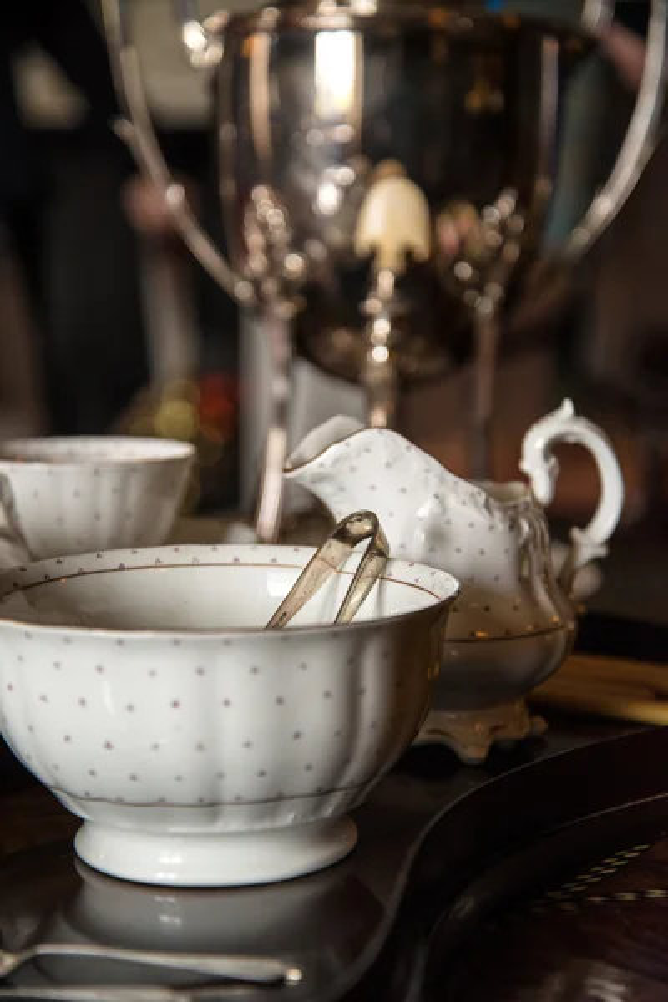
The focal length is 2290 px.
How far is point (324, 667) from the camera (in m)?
0.58
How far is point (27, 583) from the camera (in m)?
0.63
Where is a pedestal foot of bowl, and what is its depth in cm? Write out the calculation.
Position in the image: (216, 854)
Endpoints: (82, 857), (353, 847)
Apparent size = sqrt((353 - 82)**2 + (857 - 847)**2) = 271 px
Actual size ~ 7.1 cm
Distance = focal length * actual size / apparent size = 2290 * 7.1 / 271 = 60.0 cm
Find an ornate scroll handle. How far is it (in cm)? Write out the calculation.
Position in the image: (550, 473)
Endpoints: (558, 409), (593, 560)
Apparent size = sqrt((593 - 558)**2 + (560 - 409)**2) = 155 px
Actual size ~ 5.0 cm
Distance = focal length * actual size / apparent size = 2290 * 5.0 / 155 = 73.9 cm
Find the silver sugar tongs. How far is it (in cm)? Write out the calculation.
Position in the image: (334, 565)
Endpoints: (266, 628), (381, 528)
Apparent size = sqrt((381 - 266)**2 + (628 - 528)**2) = 152 px
Actual size ~ 4.2 cm
Distance = focal length * actual size / apparent size = 2290 * 4.2 / 152 = 63.3 cm
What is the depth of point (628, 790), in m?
0.69
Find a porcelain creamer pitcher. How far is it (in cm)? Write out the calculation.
Position in the image: (480, 555)
Endpoints: (383, 428), (543, 725)
Apparent size = sqrt((543 - 383)**2 + (725 - 428)**2) = 337 px
Actual size ~ 10.3 cm
Distance = focal length * actual size / apparent size = 2290 * 10.3 / 337 = 70.0 cm
